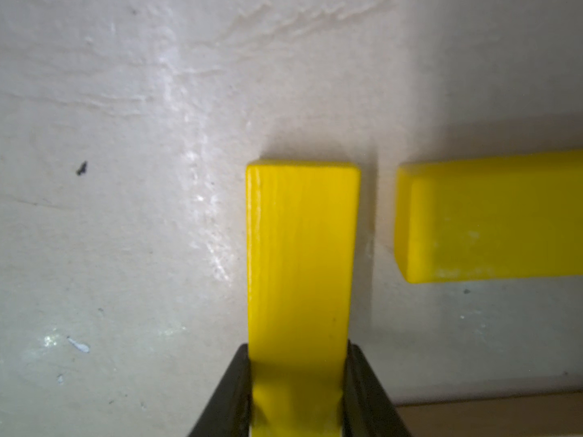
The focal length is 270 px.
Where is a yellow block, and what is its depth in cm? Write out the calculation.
Pixel: (300, 197)
Endpoints: (248, 306), (348, 310)
Size in the image = √((348 − 248)² + (310 − 306)²) = 100 px
Real size ≈ 2.9 cm
Distance = focal length × real size / size in the image = 270 × 2.9 / 100 = 7.8 cm
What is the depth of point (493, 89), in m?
0.074
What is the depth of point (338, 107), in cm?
7.7
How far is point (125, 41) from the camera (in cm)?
7.4
